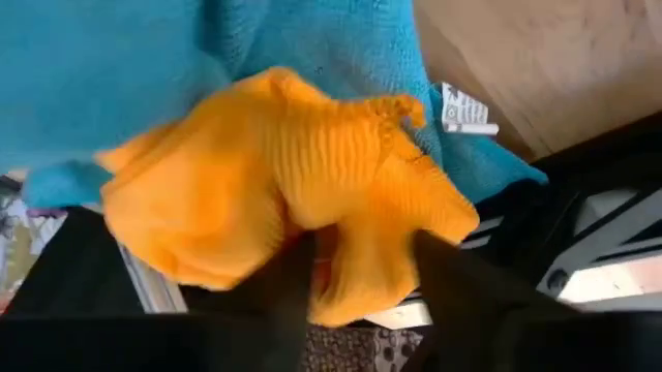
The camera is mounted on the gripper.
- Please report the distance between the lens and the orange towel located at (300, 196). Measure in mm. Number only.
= 91
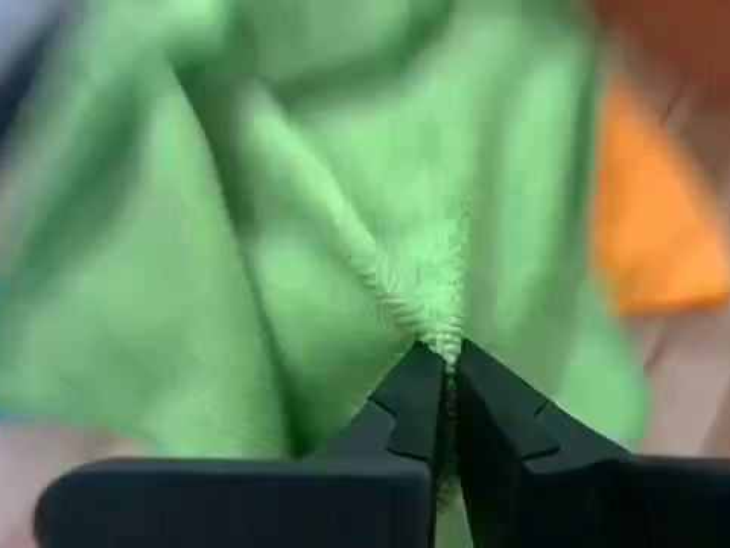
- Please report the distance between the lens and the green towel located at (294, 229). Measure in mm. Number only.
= 155
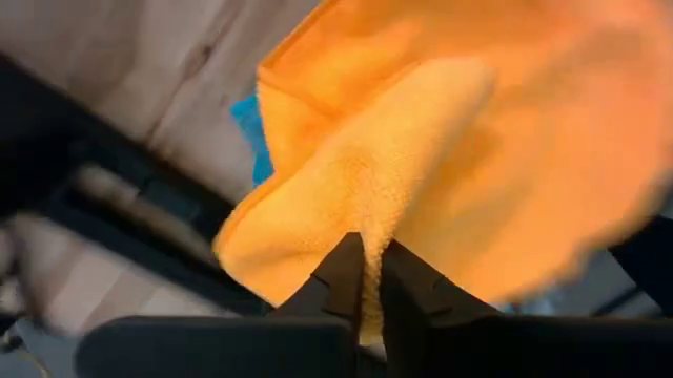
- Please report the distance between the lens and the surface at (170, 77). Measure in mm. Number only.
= 203
